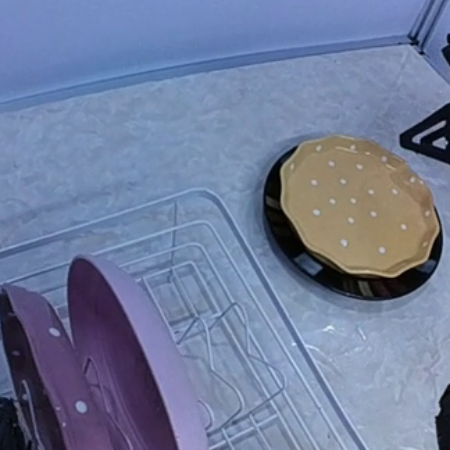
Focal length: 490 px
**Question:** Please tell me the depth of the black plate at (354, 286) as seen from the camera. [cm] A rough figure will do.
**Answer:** 49 cm

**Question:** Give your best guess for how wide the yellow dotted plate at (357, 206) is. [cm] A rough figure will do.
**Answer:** 19 cm

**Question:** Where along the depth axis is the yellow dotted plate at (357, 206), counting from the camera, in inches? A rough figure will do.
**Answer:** 22 in

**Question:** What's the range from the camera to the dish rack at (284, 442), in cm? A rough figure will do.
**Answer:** 40 cm

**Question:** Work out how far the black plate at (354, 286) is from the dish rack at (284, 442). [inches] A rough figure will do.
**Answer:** 7 in

